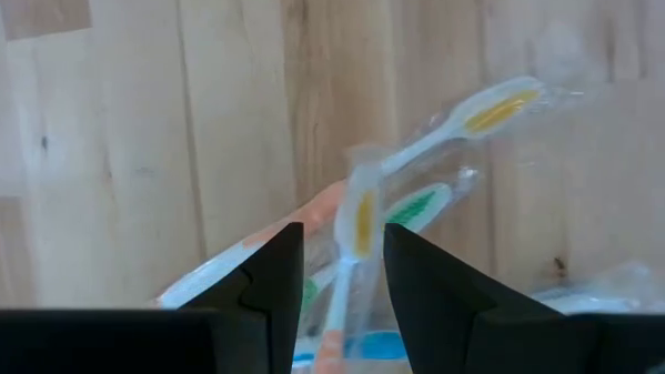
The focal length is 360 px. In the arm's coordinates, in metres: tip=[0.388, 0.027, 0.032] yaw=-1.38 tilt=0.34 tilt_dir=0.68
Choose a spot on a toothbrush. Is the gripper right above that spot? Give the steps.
Toothbrush: pixel (493, 107)
Where the gripper would land: (351, 214)
Error right in the picture ≈ 0.054 m
Error up in the picture ≈ 0.044 m
Picture right, in the arm's axes = (cos(yaw), sin(yaw)) = (cos(-1.38), sin(-1.38)) = (0.190, -0.982)
Picture up, in the arm's axes = (-sin(yaw), cos(yaw)) = (0.982, 0.190)
Move = error right * picture right + error up * picture up = 0.054 * (0.190, -0.982) + 0.044 * (0.982, 0.190) = (0.053, -0.045) m
Goal = tip + move = (0.388, 0.027) + (0.053, -0.045) = (0.441, -0.018) m
Distance to move = sqrt(0.053^2 + (-0.045)^2) = 0.070 m
Lined up (within 0.02 m)? 0.070 >= 0.02, so no
